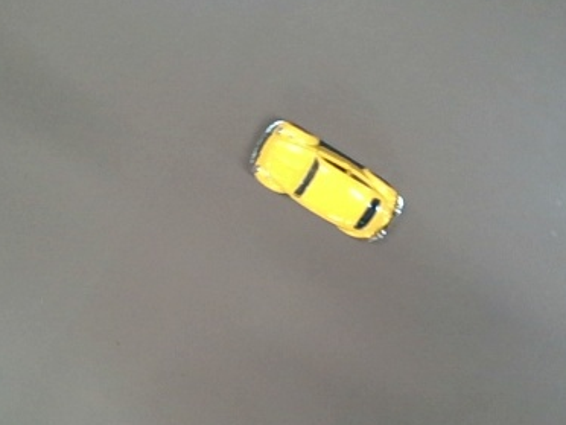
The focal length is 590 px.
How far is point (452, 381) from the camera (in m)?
0.483
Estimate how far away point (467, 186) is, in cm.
42.2
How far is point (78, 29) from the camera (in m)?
0.409
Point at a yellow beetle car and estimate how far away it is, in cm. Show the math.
Position in the image: (303, 169)
Edges: (259, 143), (391, 221)
Apparent size = sqrt((391 - 259)^2 + (221 - 143)^2) = 153 px
Actual size ≈ 10.9 cm
Distance = focal length * actual size / apparent size = 590 * 10.9 / 153 = 42.0 cm
